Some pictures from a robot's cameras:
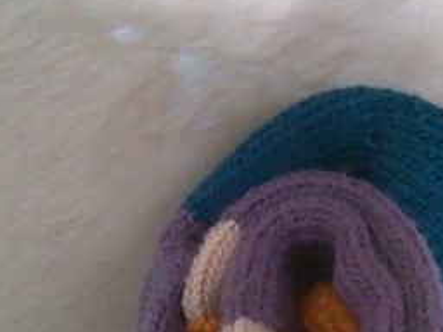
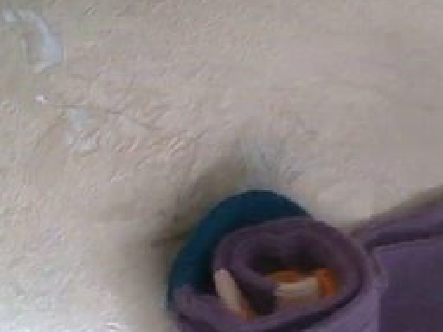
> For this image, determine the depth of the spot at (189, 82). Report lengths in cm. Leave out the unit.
17.7
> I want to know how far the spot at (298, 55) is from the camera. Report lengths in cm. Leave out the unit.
19.8
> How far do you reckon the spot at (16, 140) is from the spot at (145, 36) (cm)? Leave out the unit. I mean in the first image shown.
2.0
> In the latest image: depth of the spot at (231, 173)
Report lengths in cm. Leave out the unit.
19.0
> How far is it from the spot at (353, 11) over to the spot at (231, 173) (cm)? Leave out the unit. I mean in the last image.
6.6
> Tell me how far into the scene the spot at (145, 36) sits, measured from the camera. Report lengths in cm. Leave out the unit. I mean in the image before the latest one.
8.4
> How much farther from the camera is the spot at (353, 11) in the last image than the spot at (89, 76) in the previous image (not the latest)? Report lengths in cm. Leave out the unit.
12.6
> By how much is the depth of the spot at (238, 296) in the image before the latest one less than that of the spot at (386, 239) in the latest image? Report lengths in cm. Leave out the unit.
15.5
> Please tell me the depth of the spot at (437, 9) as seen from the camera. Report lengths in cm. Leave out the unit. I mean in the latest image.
23.3
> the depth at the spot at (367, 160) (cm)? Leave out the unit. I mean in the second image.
22.4
